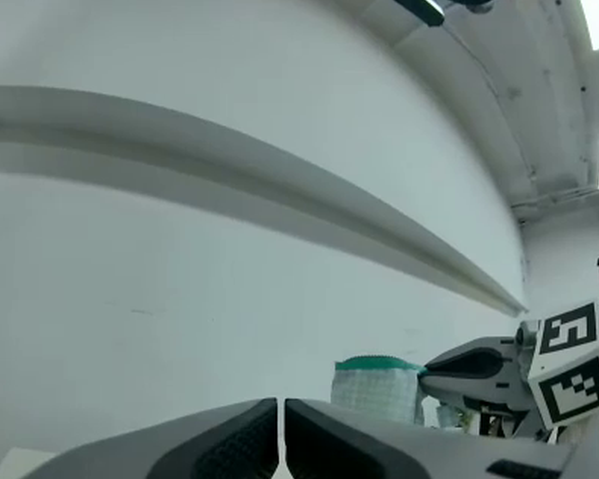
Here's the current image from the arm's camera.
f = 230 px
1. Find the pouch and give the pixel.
(373,390)
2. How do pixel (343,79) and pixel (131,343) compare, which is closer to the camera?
Pixel (131,343).
